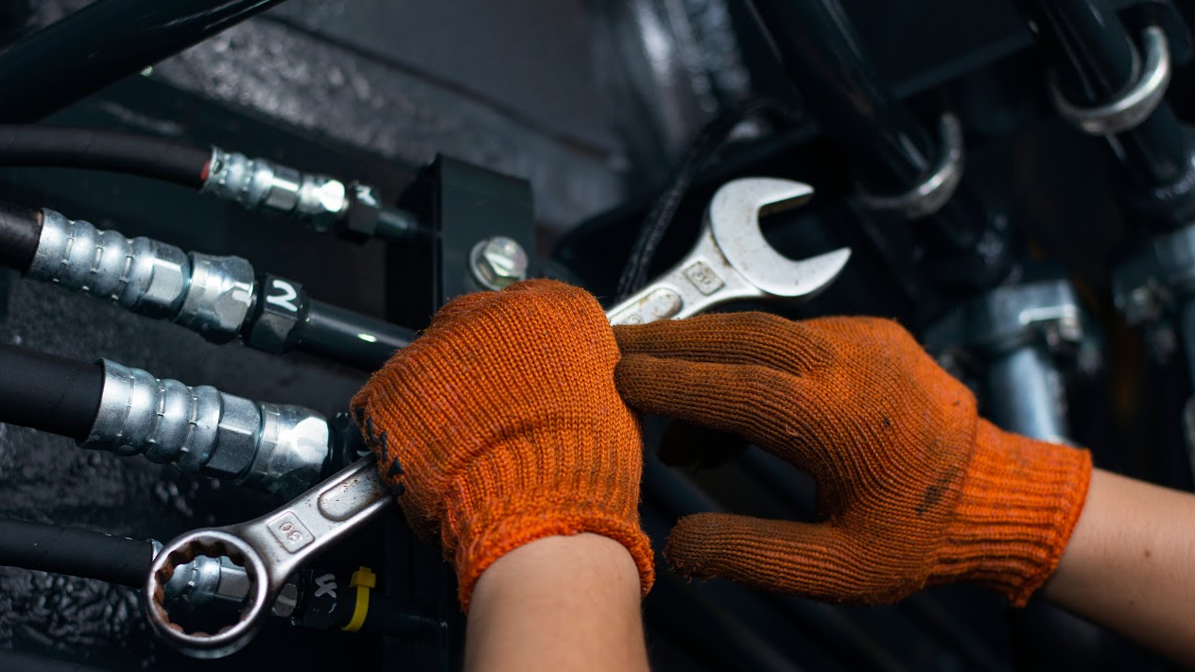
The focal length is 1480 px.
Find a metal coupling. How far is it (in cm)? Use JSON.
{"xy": [208, 430], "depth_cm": 63.5}
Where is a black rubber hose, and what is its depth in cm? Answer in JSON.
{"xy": [29, 149], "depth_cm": 68.6}
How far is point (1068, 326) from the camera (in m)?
0.92
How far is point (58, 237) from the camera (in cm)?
63.9
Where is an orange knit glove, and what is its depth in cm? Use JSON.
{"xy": [859, 457], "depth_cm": 66.4}
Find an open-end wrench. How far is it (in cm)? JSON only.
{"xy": [364, 487], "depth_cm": 63.7}
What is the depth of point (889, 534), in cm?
68.4
